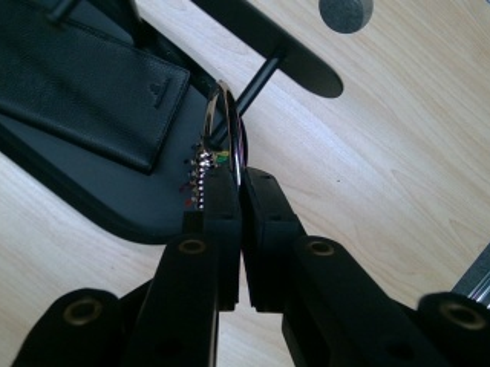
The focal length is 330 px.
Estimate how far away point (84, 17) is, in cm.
28.6
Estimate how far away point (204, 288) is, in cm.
6.1
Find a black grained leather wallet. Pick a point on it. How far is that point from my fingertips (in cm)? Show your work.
Where the fingertips would meet: at (235, 202), depth ≈ 11.2 cm
Black grained leather wallet: at (84, 87), depth ≈ 27.6 cm
Forward = object depth - fingertip depth = 27.6 - 11.2 = 16.4 cm
Right of the fingertips ≈ -11.2 cm
Down from the fingertips ≈ -8.6 cm
Straight-line distance = √(forward² + right² + down²) = √(16.4² + (-11.2)² + (-8.6)²) = 21.6 cm
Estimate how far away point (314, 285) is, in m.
0.062
